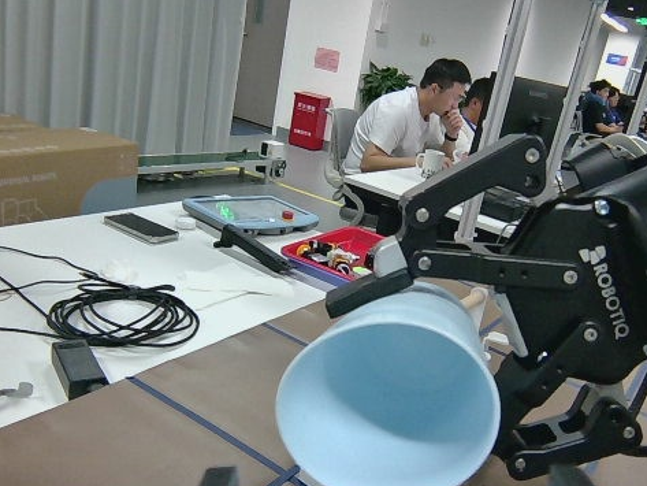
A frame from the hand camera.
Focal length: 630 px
Estimate the camera's range to the spot at (235, 212). Round it. ~1.56 m
Which is closer to the camera if you compare the spot at (182, 377) and the spot at (461, 379)? The spot at (461, 379)
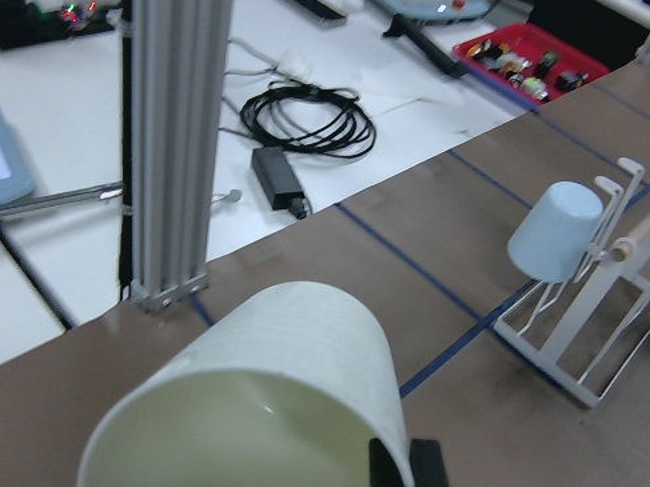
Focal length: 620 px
Estimate the camera's range to the spot at (314, 135). Round it. ~1.13 m
Which is closer to the camera if you compare the spot at (609, 351) and the spot at (258, 319)? The spot at (258, 319)
